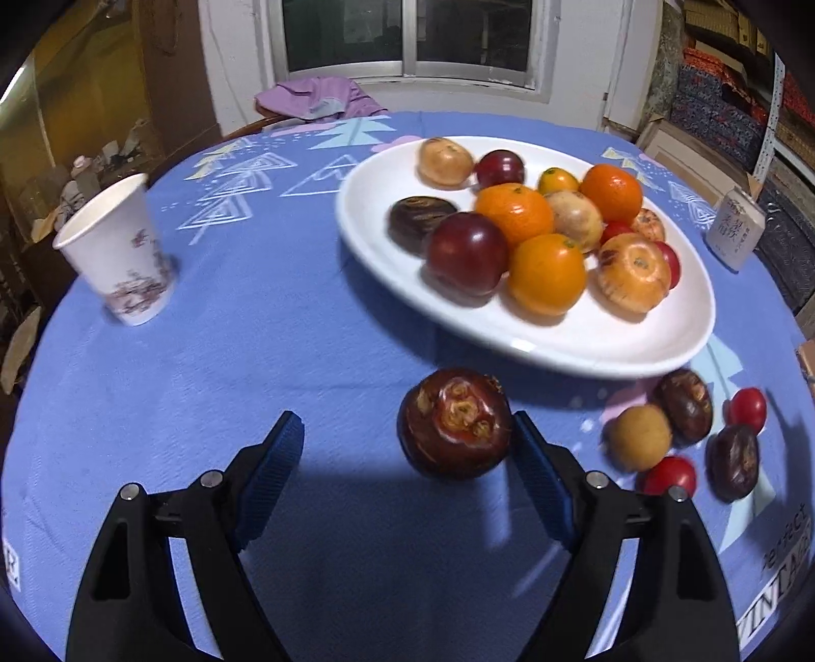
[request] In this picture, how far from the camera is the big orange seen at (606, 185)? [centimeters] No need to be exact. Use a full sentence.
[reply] From where the picture was taken, the big orange seen at (606, 185) is about 15 centimeters away.
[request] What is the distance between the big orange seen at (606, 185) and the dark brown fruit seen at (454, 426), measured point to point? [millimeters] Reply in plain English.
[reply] Straight-line distance, the big orange seen at (606, 185) to the dark brown fruit seen at (454, 426): 177 millimeters.
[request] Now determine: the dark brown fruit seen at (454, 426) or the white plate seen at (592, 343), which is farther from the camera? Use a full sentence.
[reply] Measured from the camera, the farther of the dark brown fruit seen at (454, 426) and the white plate seen at (592, 343) is the white plate.
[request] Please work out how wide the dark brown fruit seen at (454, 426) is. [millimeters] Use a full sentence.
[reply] A gripper closing on the dark brown fruit seen at (454, 426) needs an opening of about 40 millimeters.
